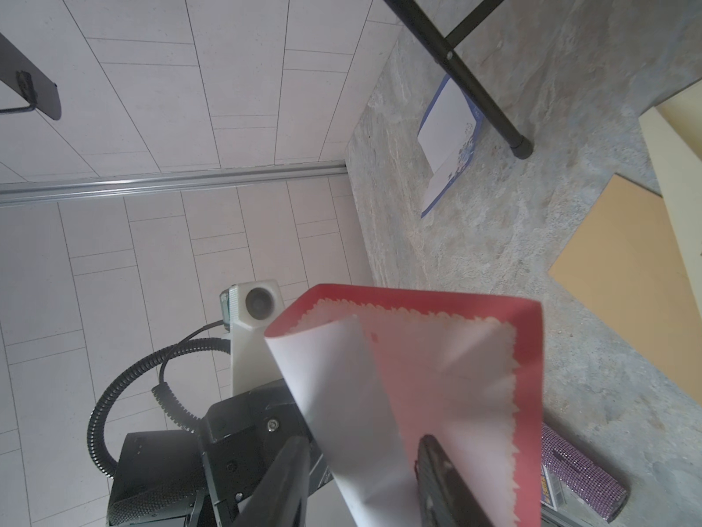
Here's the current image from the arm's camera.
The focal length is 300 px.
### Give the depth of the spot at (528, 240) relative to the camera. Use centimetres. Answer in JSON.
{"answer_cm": 35.3}

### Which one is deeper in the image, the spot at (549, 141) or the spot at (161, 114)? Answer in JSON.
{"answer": "spot at (161, 114)"}

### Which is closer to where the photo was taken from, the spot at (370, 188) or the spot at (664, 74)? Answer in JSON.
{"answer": "spot at (664, 74)"}

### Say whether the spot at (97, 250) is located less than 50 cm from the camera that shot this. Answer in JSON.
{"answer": false}

